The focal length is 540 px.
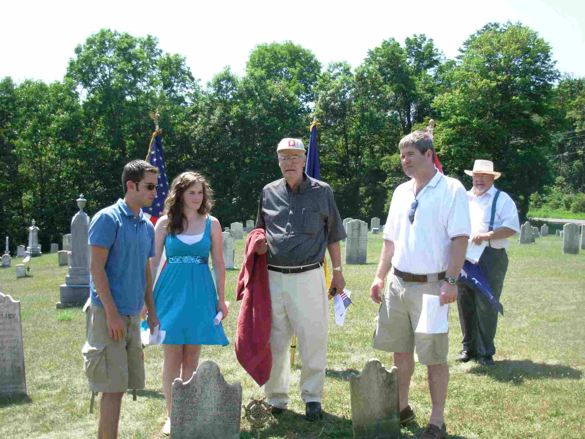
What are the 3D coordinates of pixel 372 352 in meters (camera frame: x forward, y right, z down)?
(6.80, 1.00, 1.67)

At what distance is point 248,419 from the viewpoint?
3947mm

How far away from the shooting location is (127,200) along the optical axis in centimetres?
373

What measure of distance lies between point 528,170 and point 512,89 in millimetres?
5428

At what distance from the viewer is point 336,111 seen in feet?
126

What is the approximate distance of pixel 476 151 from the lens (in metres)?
35.2

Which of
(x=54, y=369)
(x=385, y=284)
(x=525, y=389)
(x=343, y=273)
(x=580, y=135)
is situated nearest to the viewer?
(x=525, y=389)

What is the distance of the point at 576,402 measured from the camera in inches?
194

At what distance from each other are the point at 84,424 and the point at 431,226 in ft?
11.0

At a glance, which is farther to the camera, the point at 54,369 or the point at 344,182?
the point at 344,182

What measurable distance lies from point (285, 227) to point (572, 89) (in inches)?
2589

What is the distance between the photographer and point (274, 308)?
4656mm

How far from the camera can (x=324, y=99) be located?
37.8 m

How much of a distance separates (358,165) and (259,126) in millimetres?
8347

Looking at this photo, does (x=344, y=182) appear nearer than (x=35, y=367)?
No

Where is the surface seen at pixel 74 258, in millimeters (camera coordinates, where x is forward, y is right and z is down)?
(11578, -4662, 826)

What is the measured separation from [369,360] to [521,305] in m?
7.11

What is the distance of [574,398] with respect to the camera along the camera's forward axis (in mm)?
5008

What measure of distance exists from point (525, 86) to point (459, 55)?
8764 millimetres

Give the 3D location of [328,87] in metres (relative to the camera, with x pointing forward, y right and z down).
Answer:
(38.00, 2.52, -9.22)

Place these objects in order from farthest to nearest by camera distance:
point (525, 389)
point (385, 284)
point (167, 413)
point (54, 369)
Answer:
point (385, 284), point (54, 369), point (525, 389), point (167, 413)

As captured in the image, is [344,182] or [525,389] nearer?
[525,389]

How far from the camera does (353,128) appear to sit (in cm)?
3831
